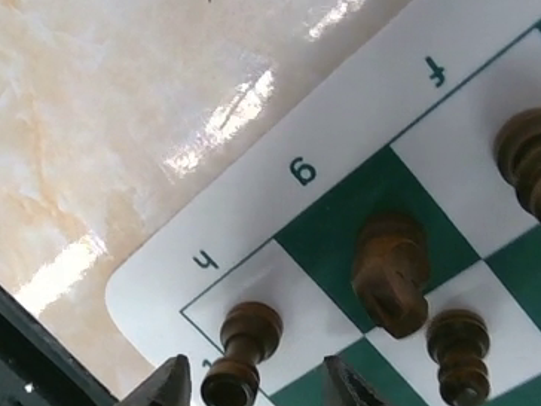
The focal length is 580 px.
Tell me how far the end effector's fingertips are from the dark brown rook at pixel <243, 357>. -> 6 millimetres
